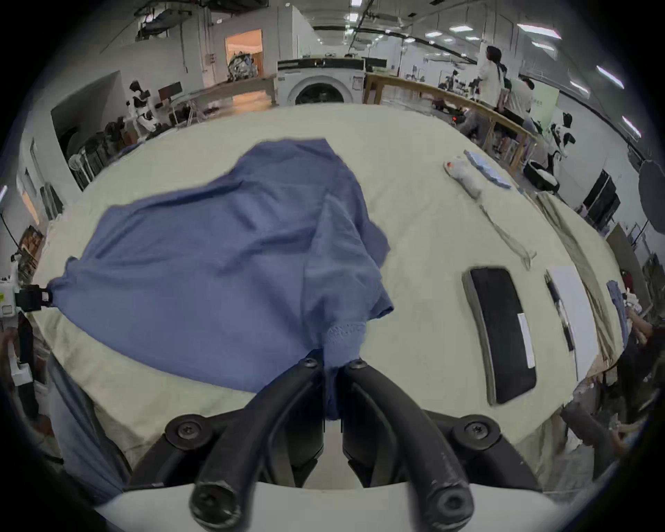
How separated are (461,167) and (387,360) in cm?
40.9

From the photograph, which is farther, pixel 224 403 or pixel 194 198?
pixel 194 198

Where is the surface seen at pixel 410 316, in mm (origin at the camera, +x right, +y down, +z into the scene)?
(77, 50, 181)

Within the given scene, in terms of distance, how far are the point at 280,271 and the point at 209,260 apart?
0.098 meters

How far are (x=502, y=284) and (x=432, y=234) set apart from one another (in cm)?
11.6

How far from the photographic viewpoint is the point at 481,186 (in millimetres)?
292

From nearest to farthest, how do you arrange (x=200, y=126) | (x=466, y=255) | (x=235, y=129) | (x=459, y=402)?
(x=459, y=402) < (x=466, y=255) < (x=235, y=129) < (x=200, y=126)

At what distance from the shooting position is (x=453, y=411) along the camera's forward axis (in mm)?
127

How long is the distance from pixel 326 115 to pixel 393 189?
1.715 feet

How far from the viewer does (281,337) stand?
169mm

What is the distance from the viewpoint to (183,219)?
9.83 inches

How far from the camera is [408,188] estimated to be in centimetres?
30.1

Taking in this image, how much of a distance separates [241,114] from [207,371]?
40.89 inches

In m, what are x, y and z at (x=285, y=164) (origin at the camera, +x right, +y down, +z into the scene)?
(-0.080, -0.174, 0.302)

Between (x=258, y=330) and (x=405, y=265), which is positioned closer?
(x=258, y=330)

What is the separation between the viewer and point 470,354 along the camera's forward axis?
156 mm

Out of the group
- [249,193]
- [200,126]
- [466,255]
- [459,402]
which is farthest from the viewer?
[200,126]

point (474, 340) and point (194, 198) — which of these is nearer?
point (474, 340)

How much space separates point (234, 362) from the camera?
15.5 cm

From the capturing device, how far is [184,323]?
6.68 inches

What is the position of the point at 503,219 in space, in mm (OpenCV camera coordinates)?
(326, -89, 274)

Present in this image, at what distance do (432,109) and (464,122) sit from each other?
2.637 m

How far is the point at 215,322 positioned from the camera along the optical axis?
0.574 feet
